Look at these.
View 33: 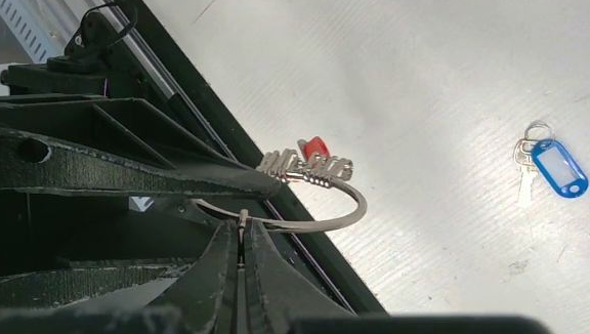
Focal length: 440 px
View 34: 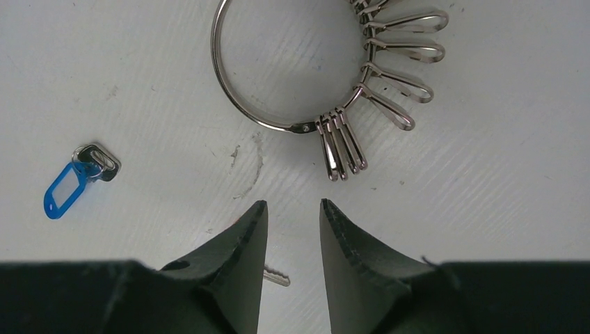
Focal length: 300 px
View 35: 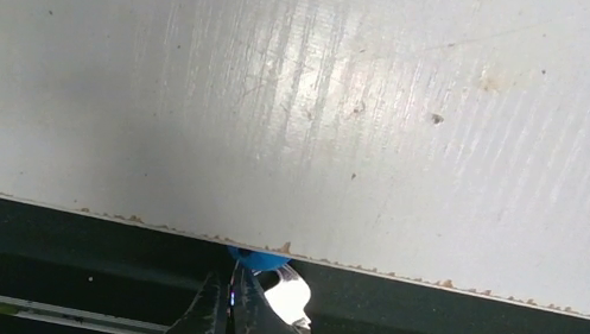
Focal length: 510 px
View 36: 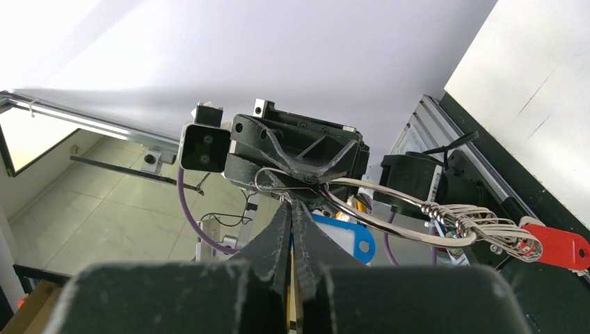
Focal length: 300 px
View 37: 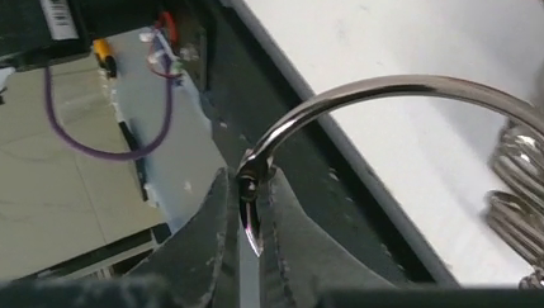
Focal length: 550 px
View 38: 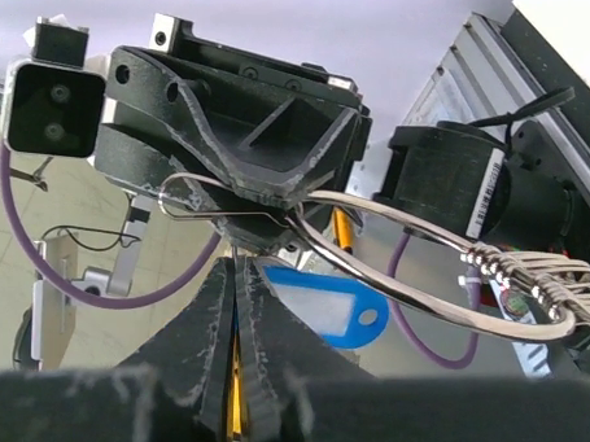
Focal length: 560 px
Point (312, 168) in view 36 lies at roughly 156 millimetres from the camera.
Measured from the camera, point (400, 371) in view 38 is 591 millimetres away.
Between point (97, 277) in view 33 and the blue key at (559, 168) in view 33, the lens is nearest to point (97, 277) in view 33.
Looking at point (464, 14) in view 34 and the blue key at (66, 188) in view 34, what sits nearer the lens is point (464, 14) in view 34.
